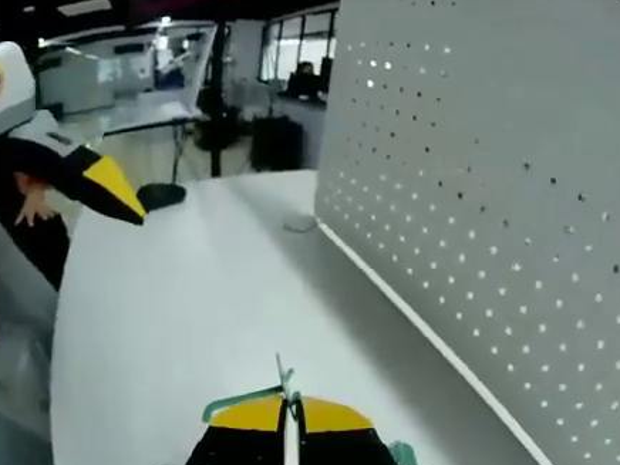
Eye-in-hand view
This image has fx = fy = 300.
Query: What's the distance to the surface at x=202, y=239 from the camera position?
Result: approximately 16.0 inches
Query: Between the surface at x=206, y=259 and the surface at x=300, y=132, what's closest to the camera?
Result: the surface at x=206, y=259
Query: whats closer to the camera the surface at x=454, y=316 or the surface at x=542, y=161
Result: the surface at x=542, y=161
